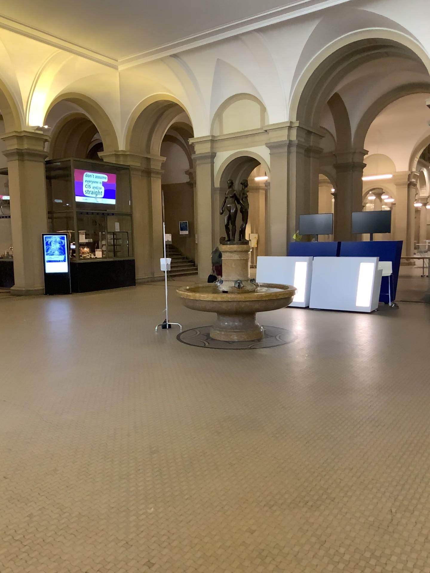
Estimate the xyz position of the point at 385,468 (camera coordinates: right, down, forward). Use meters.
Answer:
(1.17, 1.28, 3.25)

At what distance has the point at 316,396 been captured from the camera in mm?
4680

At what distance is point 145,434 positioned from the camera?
3875 mm

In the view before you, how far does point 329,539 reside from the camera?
8.22 feet

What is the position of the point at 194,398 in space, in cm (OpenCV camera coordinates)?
(-19, 117, 470)

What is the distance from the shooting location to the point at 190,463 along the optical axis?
337cm

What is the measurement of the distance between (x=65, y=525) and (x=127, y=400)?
2000 millimetres

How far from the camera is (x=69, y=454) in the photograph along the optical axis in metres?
3.53

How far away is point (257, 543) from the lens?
248 cm

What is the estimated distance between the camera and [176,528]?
2621mm

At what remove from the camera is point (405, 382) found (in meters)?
4.96

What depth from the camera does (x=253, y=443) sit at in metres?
3.68

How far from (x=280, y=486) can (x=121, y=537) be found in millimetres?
1046

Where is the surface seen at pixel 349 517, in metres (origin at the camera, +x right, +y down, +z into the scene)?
(0.77, 1.34, 2.69)
